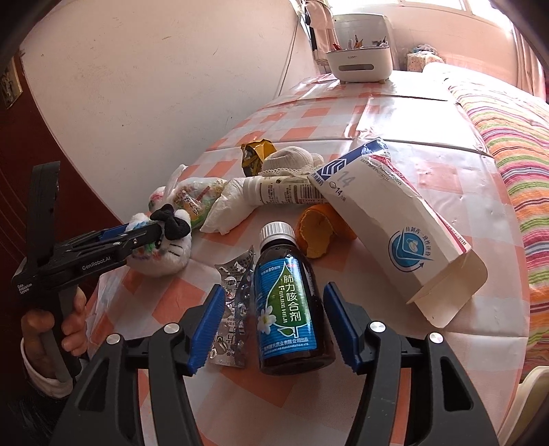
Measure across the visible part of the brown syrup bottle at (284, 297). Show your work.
Physical size ≈ 3.7 cm
Edge pixels: (254, 300), (318, 295)
Apparent size = √((318 − 254)² + (300 − 295)²) = 64 px
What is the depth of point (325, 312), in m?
0.109
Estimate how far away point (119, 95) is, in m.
0.369
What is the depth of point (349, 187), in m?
0.138
